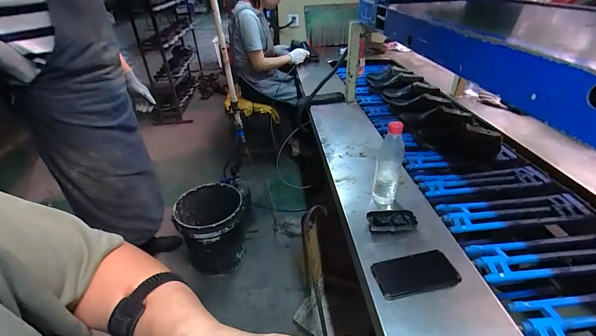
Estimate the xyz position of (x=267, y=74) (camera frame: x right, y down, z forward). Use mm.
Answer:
(-211, -645, 1960)

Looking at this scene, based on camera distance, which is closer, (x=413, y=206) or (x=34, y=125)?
(x=413, y=206)

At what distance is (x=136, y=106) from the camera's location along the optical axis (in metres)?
1.233

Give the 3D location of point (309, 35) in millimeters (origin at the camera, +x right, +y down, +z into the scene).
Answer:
(108, -1205, 2593)

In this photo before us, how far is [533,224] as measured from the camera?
0.761 meters

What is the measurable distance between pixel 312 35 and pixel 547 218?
2.292 metres

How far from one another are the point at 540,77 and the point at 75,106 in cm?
109.4

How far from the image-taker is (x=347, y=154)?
99.0 cm

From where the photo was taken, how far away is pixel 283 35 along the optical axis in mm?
2546

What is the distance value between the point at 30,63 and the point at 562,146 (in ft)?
5.666

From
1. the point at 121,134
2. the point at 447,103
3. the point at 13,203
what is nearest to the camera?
the point at 13,203

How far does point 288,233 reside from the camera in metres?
1.655

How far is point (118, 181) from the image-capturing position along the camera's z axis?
0.993m

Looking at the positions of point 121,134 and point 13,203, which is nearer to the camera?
point 13,203

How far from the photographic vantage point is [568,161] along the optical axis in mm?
1027

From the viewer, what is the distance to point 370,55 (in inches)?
90.62

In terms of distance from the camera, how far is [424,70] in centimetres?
215.6

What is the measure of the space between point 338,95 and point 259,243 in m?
0.952

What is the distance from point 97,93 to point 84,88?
0.125ft

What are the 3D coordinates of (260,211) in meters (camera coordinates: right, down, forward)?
(-0.235, 0.274, 1.780)

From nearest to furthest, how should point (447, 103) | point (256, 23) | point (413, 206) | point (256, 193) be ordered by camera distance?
1. point (413, 206)
2. point (447, 103)
3. point (256, 23)
4. point (256, 193)

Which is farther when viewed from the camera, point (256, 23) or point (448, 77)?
point (448, 77)

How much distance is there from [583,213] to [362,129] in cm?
71.2
